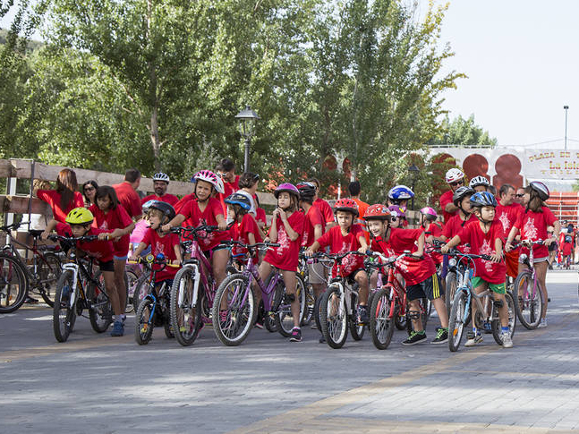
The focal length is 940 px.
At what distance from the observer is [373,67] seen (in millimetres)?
29596

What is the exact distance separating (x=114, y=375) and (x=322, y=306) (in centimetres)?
257

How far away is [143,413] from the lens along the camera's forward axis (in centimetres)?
606

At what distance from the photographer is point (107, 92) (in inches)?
1278

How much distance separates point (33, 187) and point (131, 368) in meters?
6.34

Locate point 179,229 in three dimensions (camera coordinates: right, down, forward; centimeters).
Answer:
(-116, 13, 994)

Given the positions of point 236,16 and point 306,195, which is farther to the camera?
point 236,16

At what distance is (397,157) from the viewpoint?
30.5 meters

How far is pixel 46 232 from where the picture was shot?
1170 centimetres

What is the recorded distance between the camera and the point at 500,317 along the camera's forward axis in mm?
10340

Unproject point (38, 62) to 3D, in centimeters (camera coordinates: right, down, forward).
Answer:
(-996, -613, 3740)

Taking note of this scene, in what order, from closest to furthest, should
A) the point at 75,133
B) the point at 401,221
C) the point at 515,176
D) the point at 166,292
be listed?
the point at 166,292
the point at 401,221
the point at 75,133
the point at 515,176

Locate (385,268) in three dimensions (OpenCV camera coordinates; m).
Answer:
(1.09, 0.58, 10.74)

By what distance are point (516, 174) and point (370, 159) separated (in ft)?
106

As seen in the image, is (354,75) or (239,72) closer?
(354,75)

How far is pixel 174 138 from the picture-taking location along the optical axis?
32427mm

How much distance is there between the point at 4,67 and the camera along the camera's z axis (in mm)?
22411

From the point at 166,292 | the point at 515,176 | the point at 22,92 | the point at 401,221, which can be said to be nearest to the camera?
the point at 166,292

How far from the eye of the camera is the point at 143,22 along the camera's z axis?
32589 mm

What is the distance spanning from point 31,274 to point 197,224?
11.0 feet

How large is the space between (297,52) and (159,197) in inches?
1359

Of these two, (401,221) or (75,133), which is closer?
(401,221)

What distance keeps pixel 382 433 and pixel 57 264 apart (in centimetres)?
838
